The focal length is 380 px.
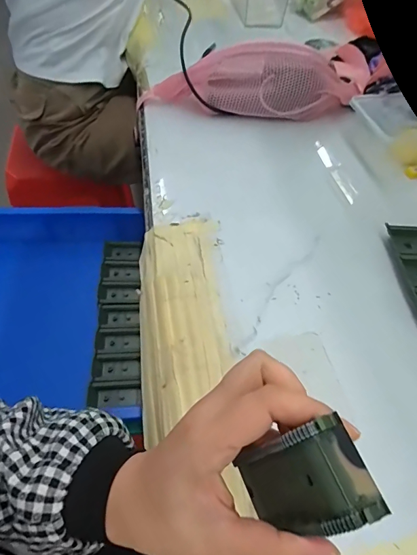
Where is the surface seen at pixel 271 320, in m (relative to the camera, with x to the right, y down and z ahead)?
(0.060, 0.041, 0.360)

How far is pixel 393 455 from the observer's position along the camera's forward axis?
0.29 metres

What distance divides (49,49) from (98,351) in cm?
56.1

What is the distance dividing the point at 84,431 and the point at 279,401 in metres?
0.14

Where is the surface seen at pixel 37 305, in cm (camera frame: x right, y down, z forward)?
(-33.7, 5.5, 74.5)

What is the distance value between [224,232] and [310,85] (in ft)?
0.91

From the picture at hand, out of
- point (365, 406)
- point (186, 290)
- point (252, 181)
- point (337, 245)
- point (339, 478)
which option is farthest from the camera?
point (252, 181)

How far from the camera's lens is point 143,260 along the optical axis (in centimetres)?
41.2

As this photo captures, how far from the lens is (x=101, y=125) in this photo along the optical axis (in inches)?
30.52

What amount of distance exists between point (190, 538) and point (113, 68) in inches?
31.47

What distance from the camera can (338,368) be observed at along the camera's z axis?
1.097 ft

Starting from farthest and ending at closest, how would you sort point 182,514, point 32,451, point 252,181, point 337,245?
point 252,181 > point 337,245 > point 32,451 > point 182,514

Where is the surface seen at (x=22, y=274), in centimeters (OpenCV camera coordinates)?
(-34.8, -0.6, 71.0)

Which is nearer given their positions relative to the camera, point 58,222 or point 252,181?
point 252,181

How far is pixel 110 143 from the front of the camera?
786 millimetres

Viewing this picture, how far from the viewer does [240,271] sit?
0.40 m

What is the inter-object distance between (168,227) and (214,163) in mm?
134

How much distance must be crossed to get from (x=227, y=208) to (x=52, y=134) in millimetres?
516

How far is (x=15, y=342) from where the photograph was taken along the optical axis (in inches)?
29.81

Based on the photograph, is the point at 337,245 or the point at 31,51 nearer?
the point at 337,245

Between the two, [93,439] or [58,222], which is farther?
[58,222]

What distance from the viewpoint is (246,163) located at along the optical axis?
0.51 m

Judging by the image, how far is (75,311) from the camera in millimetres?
775
